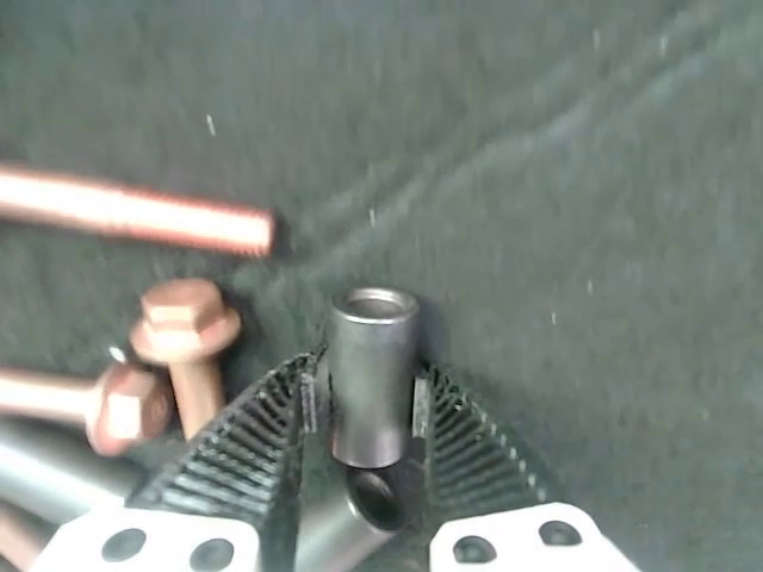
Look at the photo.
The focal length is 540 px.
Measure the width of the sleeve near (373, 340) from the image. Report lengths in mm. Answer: 19 mm, roughly.
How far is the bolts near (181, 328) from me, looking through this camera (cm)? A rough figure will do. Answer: It's 14 cm away.
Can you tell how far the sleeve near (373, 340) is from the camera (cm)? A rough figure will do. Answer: It's about 12 cm away.
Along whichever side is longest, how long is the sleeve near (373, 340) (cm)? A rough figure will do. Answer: 4 cm or so.
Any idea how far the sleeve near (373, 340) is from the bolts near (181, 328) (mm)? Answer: ~53 mm
